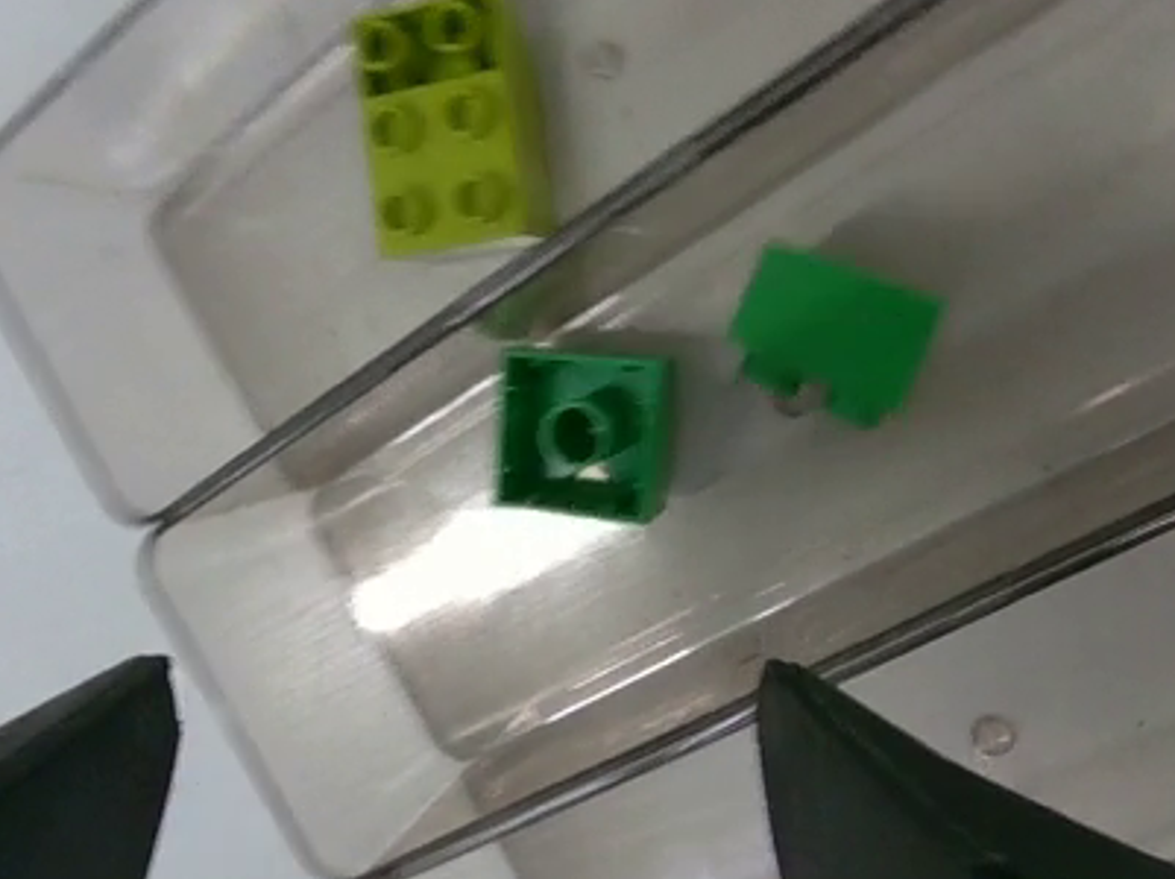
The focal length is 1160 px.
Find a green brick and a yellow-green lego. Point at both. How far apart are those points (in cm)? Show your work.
Green brick: at (587, 417), depth ~ 23.0 cm
Yellow-green lego: at (443, 71), depth ~ 22.5 cm
Offset across the image ~ 7.3 cm
Depth offset = 23.0 - 22.5 = 0.5 cm
Straight-line distance = sqrt(offset across the image**2 + depth offset**2) = sqrt(7.3**2 + 0.5**2) = 7.3 cm
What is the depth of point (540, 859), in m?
0.27
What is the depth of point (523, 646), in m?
0.26
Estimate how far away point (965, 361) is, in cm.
21.7
